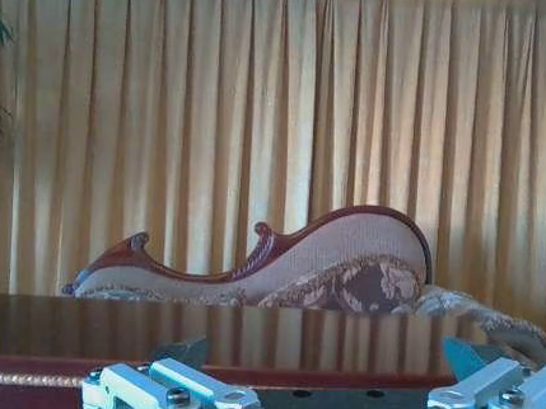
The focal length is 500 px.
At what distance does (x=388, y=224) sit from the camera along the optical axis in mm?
2317

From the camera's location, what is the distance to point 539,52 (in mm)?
2922

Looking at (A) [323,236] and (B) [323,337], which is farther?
(A) [323,236]

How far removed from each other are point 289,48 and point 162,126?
85.5 centimetres

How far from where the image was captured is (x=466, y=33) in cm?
292.5

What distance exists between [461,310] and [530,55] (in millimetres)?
1964

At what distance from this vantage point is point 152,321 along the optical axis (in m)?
0.97

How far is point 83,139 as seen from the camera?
9.572ft

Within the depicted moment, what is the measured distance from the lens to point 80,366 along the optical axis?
727mm

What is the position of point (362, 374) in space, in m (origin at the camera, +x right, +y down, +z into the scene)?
(0.133, 0.253, 0.722)

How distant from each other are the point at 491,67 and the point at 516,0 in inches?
16.93

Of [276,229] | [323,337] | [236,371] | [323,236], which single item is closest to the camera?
[236,371]

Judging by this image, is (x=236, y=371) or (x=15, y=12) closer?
(x=236, y=371)

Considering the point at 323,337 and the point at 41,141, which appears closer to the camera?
the point at 323,337

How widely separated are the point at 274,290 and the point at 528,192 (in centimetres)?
172.0

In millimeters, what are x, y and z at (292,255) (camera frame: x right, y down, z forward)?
(92, 243, 2332)

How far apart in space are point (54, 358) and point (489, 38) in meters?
2.97

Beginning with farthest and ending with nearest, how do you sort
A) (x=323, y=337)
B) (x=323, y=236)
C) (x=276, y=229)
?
(x=276, y=229) > (x=323, y=236) > (x=323, y=337)

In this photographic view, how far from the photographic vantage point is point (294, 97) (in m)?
2.90

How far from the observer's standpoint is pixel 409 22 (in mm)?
2932

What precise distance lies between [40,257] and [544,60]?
3.18 m

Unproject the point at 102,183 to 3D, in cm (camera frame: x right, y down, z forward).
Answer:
(-97.0, -11.7, 291.4)

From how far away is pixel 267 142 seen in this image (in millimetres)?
2884
